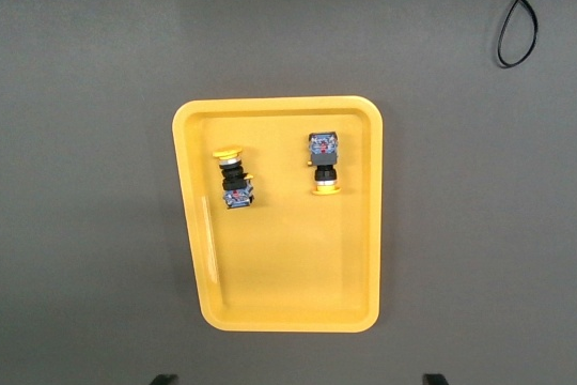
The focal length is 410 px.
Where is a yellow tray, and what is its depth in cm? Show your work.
Location: (287, 262)
Opposite edges: (277, 98), (277, 330)
Apparent size = 330 - 98 = 232 px
Real size ~ 33.4 cm
Depth = focal length * real size / apparent size = 410 * 33.4 / 232 = 59.0 cm
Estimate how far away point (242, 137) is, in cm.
55.2
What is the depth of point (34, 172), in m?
0.59
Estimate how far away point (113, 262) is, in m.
0.64
